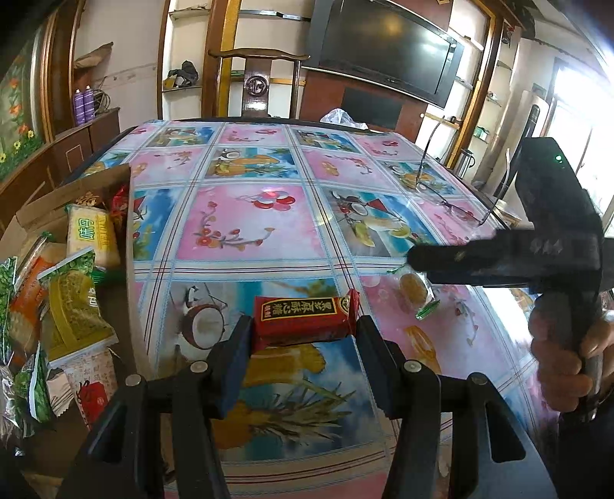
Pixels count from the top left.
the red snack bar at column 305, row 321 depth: 11.1 cm
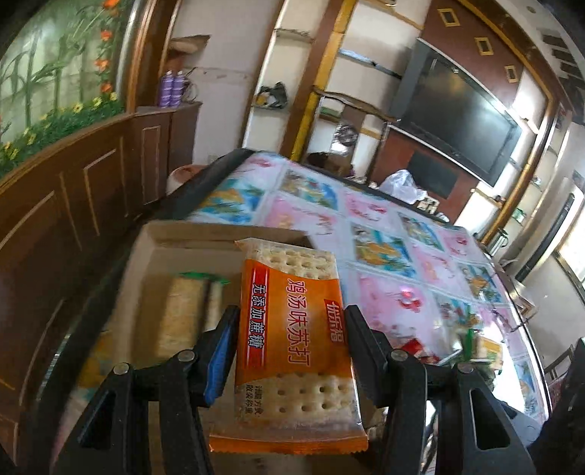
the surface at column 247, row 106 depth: 120.2 cm
